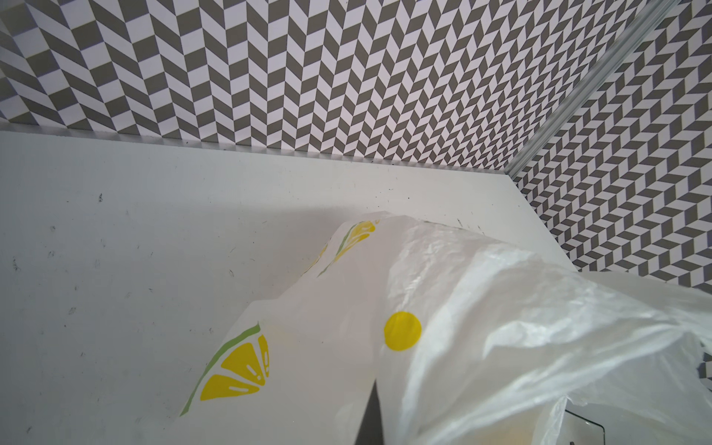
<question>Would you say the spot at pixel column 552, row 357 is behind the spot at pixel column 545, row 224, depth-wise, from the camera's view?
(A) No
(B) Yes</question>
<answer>A</answer>
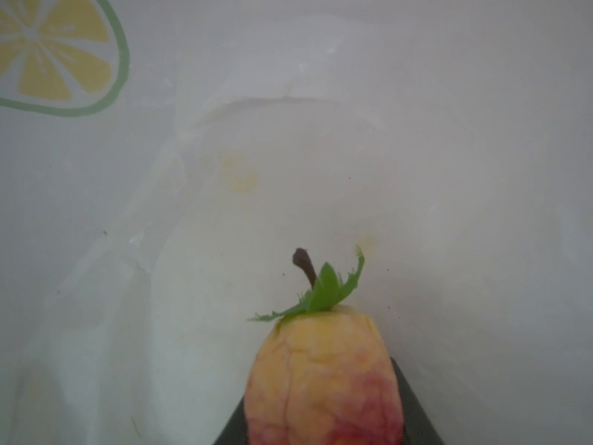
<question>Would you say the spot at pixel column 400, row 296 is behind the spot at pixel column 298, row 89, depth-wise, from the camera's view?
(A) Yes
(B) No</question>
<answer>B</answer>
